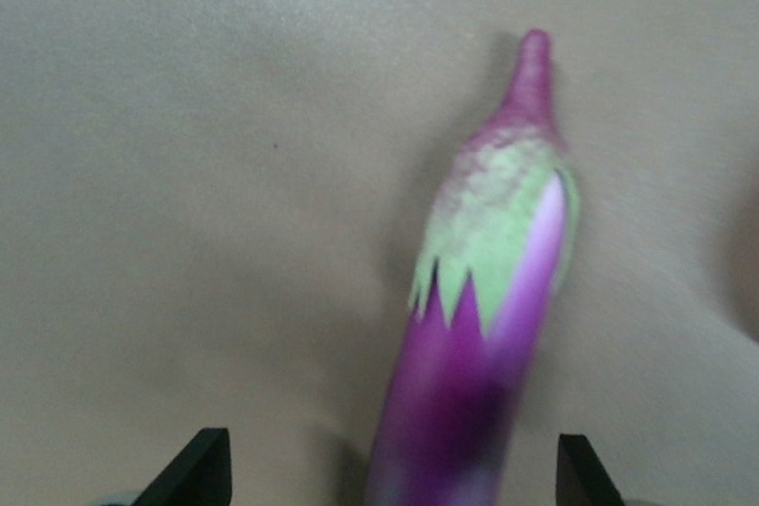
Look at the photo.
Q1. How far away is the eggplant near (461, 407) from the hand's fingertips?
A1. 4.1 cm.

